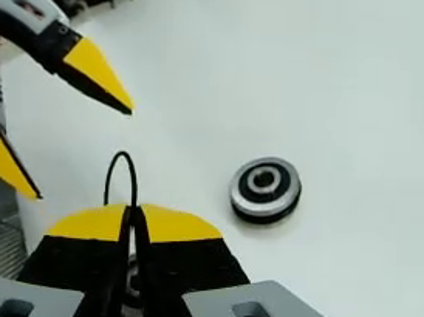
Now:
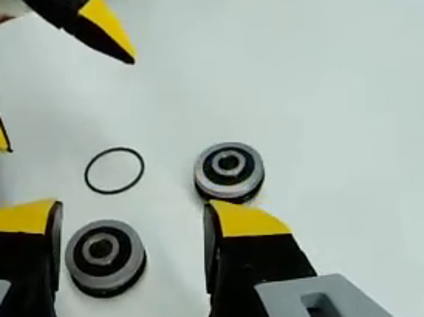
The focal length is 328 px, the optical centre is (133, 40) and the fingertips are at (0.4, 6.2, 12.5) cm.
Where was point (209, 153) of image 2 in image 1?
[244, 172]
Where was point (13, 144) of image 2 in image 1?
[41, 190]
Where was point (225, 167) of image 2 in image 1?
[260, 185]
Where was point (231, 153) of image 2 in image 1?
[265, 169]
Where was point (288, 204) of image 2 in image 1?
[326, 216]
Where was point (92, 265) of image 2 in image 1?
[131, 297]
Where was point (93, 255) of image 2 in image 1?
[132, 288]
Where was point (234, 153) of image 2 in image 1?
[269, 169]
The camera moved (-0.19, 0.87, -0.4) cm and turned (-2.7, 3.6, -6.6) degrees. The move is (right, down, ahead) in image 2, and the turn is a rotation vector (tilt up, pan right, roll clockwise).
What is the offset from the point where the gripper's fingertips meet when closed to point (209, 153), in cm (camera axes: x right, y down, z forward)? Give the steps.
In image 1: (244, 172)
Lens distortion: too large to triangulate
Depth by eye ~ 19.0 cm
Right of the camera ~ 4.7 cm
Down from the camera ~ 7.0 cm
Offset = (right, down, depth) - fingertips = (4.7, 7.0, 19.0) - (0.4, 6.2, 12.5) = (4.3, 0.8, 6.5) cm
Would the fingertips close on that exact spot? no
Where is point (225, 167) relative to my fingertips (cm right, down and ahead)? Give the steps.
In image 1: (260, 185)
Lens distortion: too large to triangulate
Depth by eye ~ 17.6 cm
Right of the camera ~ 5.4 cm
Down from the camera ~ 7.4 cm
Offset = (right, down, depth) - fingertips = (5.4, 7.4, 17.6) - (0.4, 6.2, 12.5) = (5.0, 1.2, 5.1) cm
Would the fingertips close on that exact spot? no
